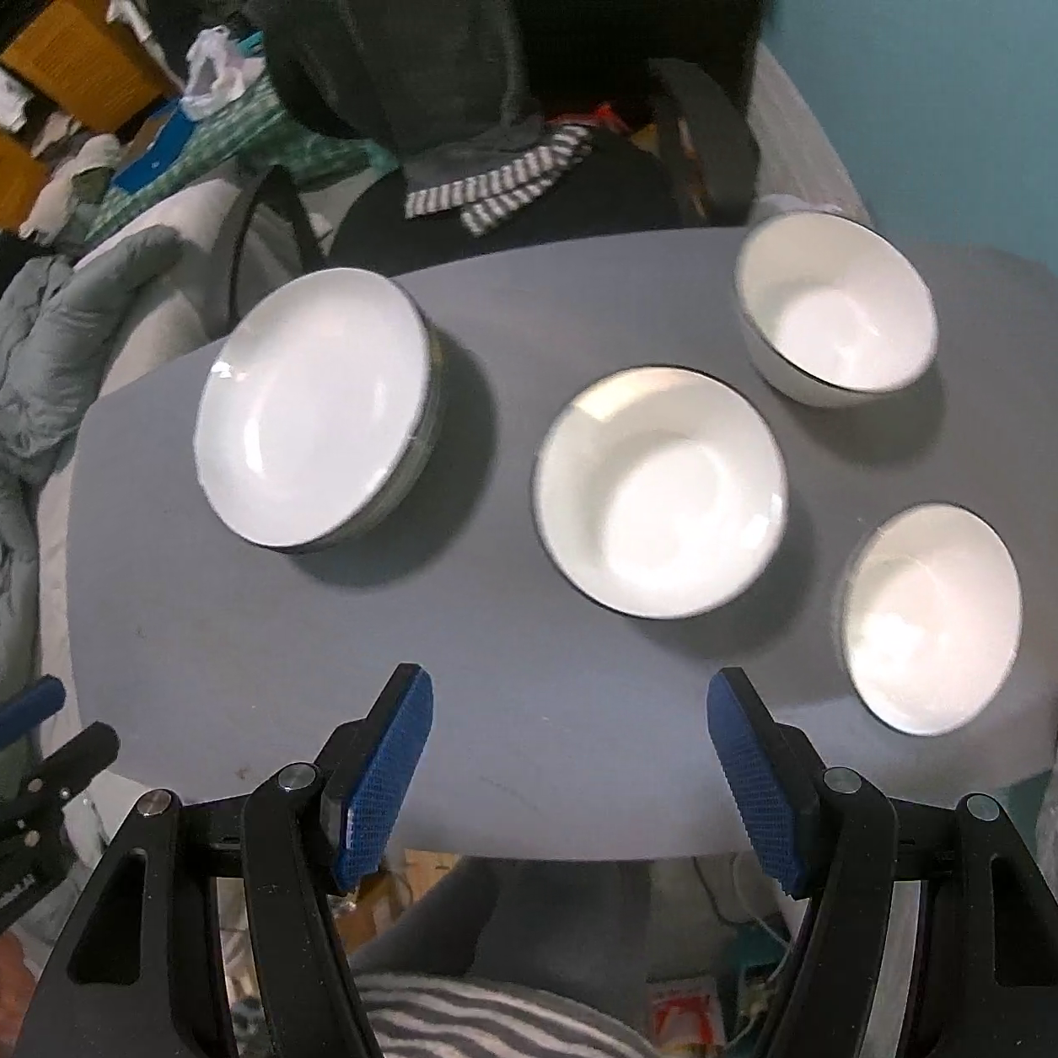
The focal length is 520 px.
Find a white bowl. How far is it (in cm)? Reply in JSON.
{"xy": [657, 477], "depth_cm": 25.2}
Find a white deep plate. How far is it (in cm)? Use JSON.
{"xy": [315, 397], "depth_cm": 28.0}
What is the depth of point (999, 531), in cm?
24.0
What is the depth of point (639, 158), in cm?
49.8
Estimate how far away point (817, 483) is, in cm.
25.9
